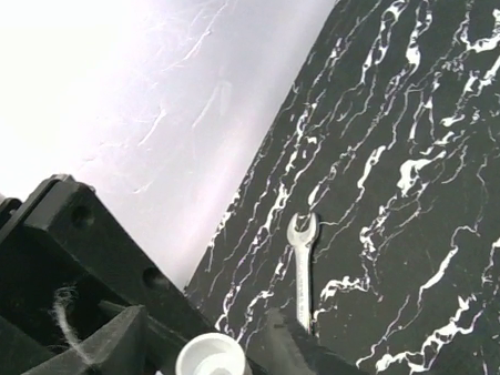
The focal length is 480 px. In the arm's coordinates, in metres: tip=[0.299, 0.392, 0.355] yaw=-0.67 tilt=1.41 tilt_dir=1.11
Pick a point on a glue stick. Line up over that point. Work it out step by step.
Glue stick: at (213, 371)
Where the gripper would land: (203, 316)
Error right in the picture ≈ 0.009 m
Error up in the picture ≈ -0.019 m
Picture right, in the arm's axes = (cos(yaw), sin(yaw)) = (cos(-0.67), sin(-0.67)) = (0.784, -0.621)
Picture up, in the arm's axes = (-sin(yaw), cos(yaw)) = (0.621, 0.784)
Move = error right × picture right + error up × picture up = 0.009 × (0.784, -0.621) + (-0.019) × (0.621, 0.784) = (-0.005, -0.020) m
New position = tip + move = (0.299, 0.392) + (-0.005, -0.020) = (0.294, 0.372) m
Length of the move = √((-0.005)² + (-0.020)²) = 0.021 m
Lined up to begin with (within 0.02 m)? 0.021 ≥ 0.02, so no
